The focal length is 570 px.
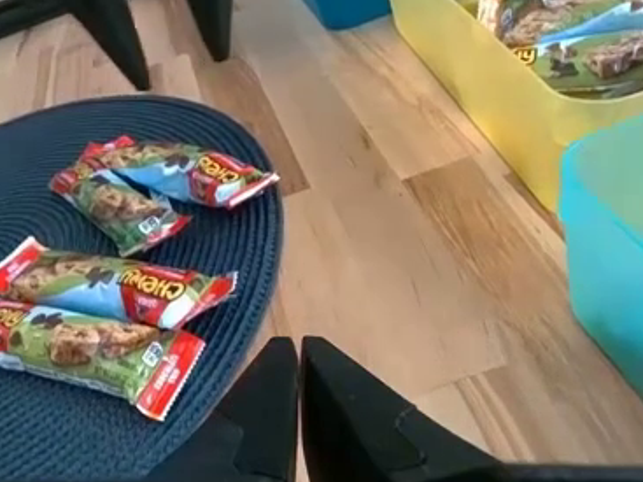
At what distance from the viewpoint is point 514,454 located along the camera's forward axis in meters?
0.20

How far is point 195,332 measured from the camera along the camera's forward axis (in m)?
0.26

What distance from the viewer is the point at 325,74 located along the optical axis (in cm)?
40.9

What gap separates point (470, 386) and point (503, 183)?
0.12 metres

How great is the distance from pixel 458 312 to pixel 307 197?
10.7 cm

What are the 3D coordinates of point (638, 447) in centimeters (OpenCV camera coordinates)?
(10.0, 6.6, 20.1)

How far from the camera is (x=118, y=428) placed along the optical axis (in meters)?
0.23

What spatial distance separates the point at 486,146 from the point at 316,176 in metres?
0.09

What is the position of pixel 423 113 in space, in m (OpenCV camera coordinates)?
(0.057, -0.073, 0.356)

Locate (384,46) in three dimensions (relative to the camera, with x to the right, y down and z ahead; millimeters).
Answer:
(41, -133, 421)

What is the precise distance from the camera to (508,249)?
0.887ft

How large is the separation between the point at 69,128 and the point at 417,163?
26.1 centimetres

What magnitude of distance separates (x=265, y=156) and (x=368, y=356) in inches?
6.08

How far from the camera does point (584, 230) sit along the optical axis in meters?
0.20

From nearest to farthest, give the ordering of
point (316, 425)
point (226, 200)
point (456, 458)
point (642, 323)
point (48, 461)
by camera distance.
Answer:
point (456, 458), point (316, 425), point (642, 323), point (48, 461), point (226, 200)

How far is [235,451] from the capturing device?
0.07m

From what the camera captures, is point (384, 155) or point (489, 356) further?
point (384, 155)

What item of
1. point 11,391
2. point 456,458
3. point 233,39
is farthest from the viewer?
point 233,39

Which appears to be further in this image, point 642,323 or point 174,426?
point 174,426

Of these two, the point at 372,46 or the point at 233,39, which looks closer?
the point at 372,46

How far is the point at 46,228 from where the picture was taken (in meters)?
0.34

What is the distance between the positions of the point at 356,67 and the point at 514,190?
0.16 metres

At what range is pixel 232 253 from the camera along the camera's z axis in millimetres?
295
